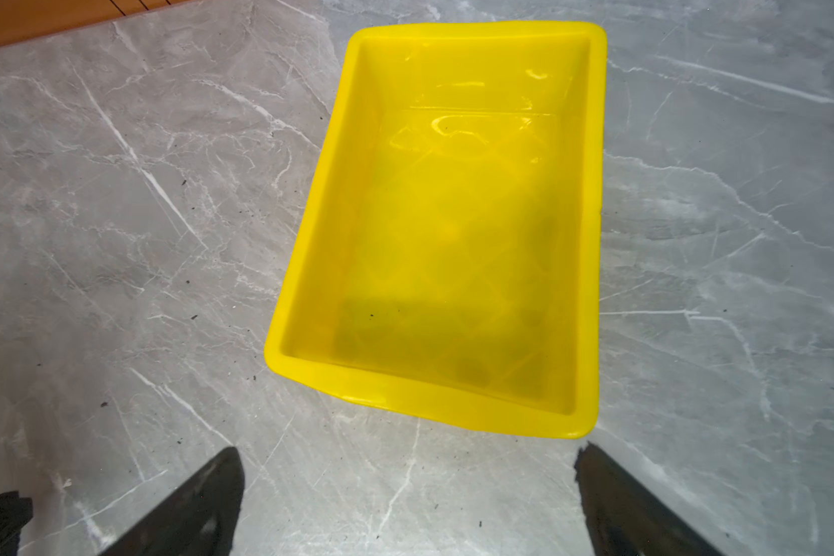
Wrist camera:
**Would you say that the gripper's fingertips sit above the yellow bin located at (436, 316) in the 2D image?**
No.

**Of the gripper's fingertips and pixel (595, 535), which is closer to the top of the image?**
The gripper's fingertips are closer to the top edge than pixel (595, 535).

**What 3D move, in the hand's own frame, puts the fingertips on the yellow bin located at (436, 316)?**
You'd move 16 mm to the right, 51 mm down and 153 mm forward.

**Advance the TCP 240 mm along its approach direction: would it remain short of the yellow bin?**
no

